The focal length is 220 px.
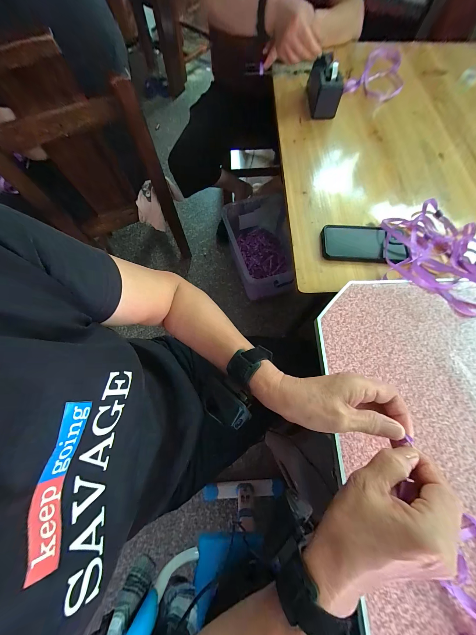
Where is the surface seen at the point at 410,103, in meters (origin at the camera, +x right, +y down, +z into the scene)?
(0.447, -0.553, 0.562)

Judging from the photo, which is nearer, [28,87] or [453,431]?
[453,431]

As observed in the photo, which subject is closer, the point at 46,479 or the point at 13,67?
the point at 46,479

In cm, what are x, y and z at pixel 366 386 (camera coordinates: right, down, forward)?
(13.0, 6.9, 21.8)

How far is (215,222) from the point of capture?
131.1cm

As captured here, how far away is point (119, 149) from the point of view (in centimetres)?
75.5

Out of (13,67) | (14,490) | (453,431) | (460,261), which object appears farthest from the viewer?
(13,67)

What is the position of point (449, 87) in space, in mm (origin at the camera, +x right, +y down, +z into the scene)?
(552, -601, 567)

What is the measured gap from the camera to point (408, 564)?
0.159 m

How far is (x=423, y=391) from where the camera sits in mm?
325

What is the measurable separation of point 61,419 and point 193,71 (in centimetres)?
250.1

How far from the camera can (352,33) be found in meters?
0.583

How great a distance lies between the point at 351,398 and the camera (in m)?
0.219

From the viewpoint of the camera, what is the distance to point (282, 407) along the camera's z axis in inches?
9.28

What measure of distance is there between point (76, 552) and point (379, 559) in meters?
0.227

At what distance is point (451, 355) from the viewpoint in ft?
1.120

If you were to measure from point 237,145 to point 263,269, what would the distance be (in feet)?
1.850

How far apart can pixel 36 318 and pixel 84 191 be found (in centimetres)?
89.6

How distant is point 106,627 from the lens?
0.317 m

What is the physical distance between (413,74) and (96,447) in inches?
40.16

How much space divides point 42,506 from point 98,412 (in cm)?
6.5

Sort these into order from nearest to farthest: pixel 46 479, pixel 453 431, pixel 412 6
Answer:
pixel 46 479 < pixel 453 431 < pixel 412 6

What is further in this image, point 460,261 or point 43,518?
point 460,261
